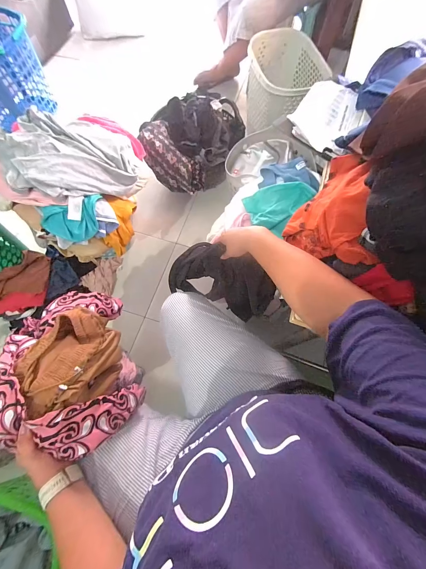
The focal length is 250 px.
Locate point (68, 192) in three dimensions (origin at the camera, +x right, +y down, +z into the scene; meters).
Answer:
(-0.380, -0.242, 0.653)

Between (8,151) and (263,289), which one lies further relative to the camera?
(8,151)

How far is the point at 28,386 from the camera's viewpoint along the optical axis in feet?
1.411

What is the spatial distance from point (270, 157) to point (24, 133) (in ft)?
2.833

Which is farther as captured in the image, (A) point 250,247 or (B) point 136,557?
(A) point 250,247

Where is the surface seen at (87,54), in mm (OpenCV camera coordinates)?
(-931, -1703, 1842)

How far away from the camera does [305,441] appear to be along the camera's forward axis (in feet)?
0.798

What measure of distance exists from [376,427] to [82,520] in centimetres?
48.9

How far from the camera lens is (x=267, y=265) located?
1.451 feet

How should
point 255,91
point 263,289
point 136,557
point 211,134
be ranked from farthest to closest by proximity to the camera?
point 255,91 > point 211,134 > point 263,289 > point 136,557

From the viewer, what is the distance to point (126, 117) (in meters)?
2.113

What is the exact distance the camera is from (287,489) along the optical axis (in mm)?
210

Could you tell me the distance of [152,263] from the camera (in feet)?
4.023

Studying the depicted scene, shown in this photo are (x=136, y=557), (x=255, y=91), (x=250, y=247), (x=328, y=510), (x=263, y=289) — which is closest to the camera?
(x=328, y=510)

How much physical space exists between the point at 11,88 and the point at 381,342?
6.394 ft

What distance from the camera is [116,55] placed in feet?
6.332

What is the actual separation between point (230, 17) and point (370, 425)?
179.4cm

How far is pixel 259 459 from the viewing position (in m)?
0.248

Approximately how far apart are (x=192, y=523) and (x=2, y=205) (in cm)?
85.7

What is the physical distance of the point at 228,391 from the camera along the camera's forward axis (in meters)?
0.503

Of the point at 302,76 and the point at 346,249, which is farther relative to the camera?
the point at 302,76

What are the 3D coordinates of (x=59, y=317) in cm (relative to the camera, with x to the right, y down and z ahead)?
(-30.7, 6.6, 49.6)

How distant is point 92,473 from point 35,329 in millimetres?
322
